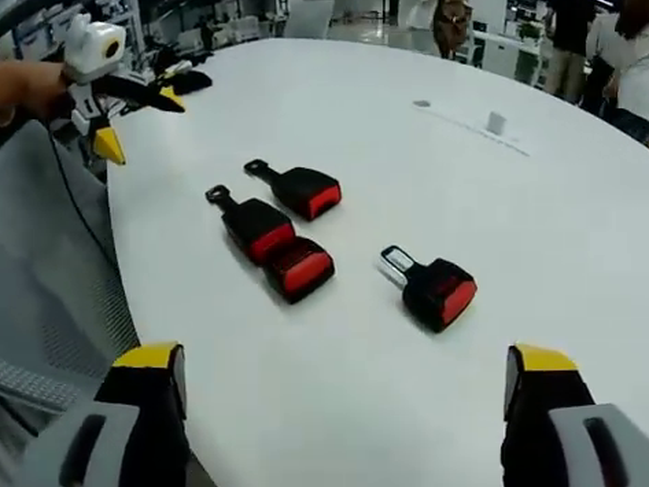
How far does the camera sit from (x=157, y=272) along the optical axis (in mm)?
280

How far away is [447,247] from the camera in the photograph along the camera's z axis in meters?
0.292

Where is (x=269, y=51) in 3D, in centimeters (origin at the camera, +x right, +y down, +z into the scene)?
(-26.0, -88.2, 111.5)

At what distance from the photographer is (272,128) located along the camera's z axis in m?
0.527

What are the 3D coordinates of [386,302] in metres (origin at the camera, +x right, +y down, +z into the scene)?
(0.054, 0.052, 0.249)

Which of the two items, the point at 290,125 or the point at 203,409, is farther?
the point at 290,125

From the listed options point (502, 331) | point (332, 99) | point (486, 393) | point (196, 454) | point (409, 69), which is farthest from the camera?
point (409, 69)

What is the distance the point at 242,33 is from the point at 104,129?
4.149 meters

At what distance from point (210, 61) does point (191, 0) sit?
4052 mm

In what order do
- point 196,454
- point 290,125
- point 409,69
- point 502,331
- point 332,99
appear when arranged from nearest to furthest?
point 196,454 < point 502,331 < point 290,125 < point 332,99 < point 409,69

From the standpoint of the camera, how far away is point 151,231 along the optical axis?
328mm

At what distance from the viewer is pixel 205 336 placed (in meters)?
0.229

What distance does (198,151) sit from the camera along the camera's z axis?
0.474 m

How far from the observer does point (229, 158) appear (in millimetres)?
449

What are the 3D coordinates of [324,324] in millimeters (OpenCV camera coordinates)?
(0, 68, 237)

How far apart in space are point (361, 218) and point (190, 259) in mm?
198

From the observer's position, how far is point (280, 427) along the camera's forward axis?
6.91 inches

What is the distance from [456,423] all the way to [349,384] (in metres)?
0.087

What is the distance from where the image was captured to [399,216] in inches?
13.00

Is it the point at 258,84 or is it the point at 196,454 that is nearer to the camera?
the point at 196,454

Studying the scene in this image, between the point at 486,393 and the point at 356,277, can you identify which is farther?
the point at 356,277

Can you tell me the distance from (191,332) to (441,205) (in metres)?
0.314

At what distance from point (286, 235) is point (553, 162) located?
21.63 inches
